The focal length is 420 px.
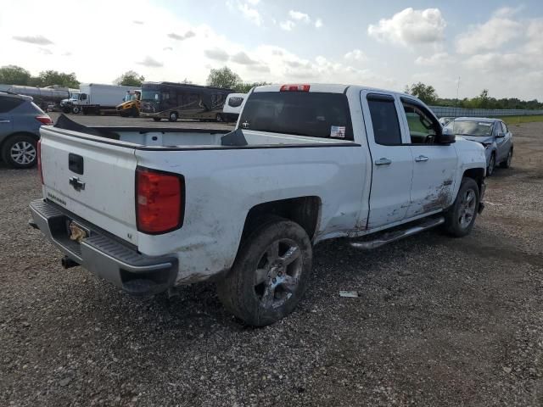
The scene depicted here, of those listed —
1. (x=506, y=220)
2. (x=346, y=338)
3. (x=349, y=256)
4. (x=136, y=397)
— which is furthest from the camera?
(x=506, y=220)

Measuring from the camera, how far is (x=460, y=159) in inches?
211

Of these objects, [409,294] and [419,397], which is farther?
[409,294]

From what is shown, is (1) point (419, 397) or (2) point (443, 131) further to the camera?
(2) point (443, 131)

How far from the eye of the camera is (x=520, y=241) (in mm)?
5930

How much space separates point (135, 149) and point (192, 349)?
1.48 meters

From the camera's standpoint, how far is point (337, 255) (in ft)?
16.2

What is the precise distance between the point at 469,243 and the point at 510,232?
3.69ft

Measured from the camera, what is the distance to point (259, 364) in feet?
9.38

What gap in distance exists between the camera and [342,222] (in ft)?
12.4

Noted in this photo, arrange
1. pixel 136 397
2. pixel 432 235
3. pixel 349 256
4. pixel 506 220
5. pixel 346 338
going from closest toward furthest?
1. pixel 136 397
2. pixel 346 338
3. pixel 349 256
4. pixel 432 235
5. pixel 506 220

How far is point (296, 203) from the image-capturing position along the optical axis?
3.53 metres

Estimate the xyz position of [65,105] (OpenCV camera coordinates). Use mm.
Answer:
(-18457, -8791, 37250)

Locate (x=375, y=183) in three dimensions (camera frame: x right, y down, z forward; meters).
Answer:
(0.99, -0.19, 3.96)

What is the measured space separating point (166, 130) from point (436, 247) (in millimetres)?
3713

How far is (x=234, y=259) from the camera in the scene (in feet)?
9.68

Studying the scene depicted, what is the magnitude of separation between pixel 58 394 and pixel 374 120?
3.41m

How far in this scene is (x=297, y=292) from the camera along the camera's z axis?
11.5 ft

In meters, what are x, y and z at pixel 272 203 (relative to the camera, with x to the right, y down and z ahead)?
(0.01, 0.00, 3.29)

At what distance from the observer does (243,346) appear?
3.05 metres

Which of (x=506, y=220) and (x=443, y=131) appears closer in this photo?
(x=443, y=131)

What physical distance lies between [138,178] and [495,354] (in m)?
2.85

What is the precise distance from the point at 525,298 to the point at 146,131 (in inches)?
166
